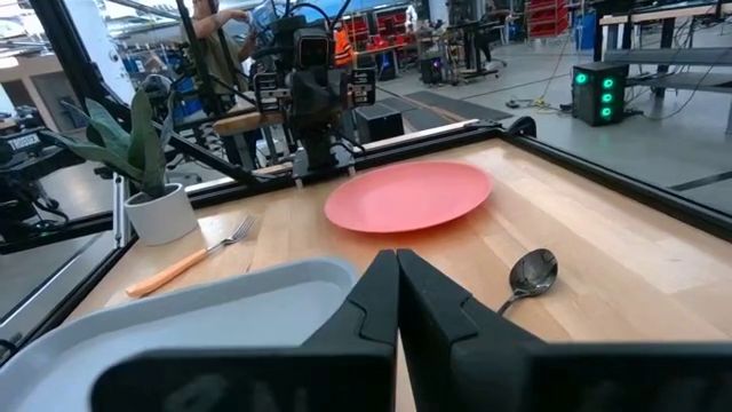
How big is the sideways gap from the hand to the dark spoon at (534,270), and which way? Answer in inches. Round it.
right: 6 in
